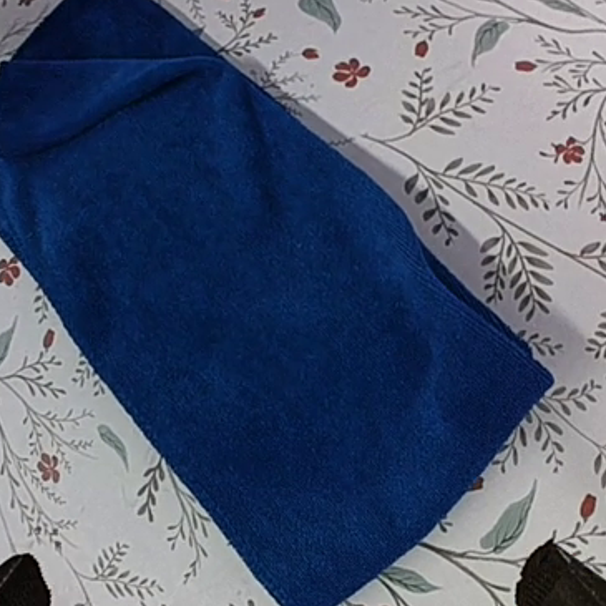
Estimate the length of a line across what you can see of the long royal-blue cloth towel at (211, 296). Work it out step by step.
True size: about 14.0 cm
Edge pixels: (112, 388), (354, 166)
Apparent size = sqrt((354 - 112)^2 + (388 - 166)^2) = 328 px
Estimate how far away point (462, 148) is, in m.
0.23
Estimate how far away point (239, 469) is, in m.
0.22
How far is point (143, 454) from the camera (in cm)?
23.8
